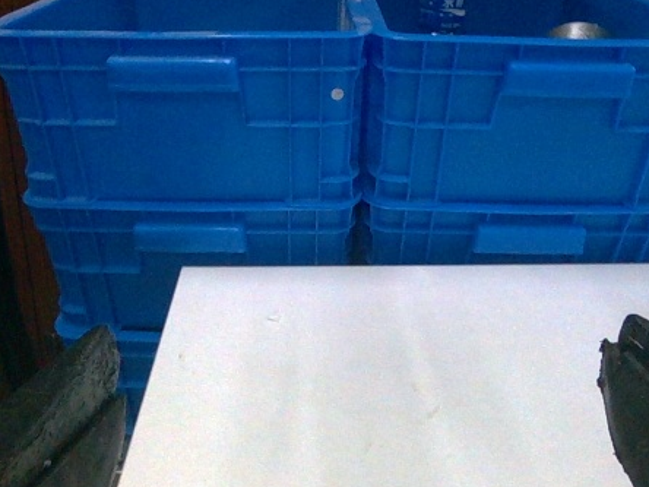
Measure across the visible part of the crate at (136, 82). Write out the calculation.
Real size ≈ 28.7 cm
Endpoints: (5, 81), (358, 85)
Apparent size = √((358 - 5)² + (85 - 81)²) = 353 px
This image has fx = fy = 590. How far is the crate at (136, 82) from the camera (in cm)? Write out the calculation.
Depth = focal length · real size / apparent size = 590 · 28.7 / 353 = 48.0 cm
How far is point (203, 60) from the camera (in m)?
0.46
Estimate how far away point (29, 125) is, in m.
0.50
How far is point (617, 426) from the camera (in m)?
0.10
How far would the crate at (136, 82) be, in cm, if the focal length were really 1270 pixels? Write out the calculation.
Depth = focal length · real size / apparent size = 1270 · 28.7 / 353 = 103.3 cm
